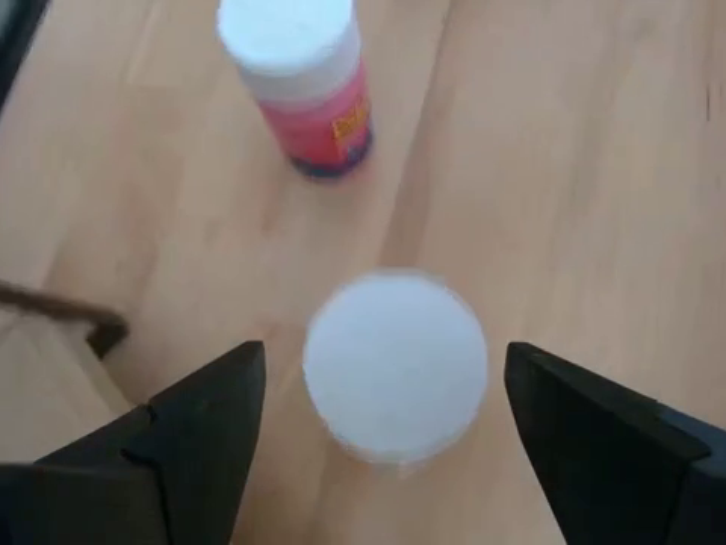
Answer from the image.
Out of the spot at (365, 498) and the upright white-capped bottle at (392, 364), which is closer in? the upright white-capped bottle at (392, 364)
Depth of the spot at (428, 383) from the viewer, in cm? 11.8 cm
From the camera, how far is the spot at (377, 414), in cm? 11.7 cm
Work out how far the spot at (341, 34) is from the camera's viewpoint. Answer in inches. 5.2 in
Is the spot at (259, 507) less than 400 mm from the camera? yes
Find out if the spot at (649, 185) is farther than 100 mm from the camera yes
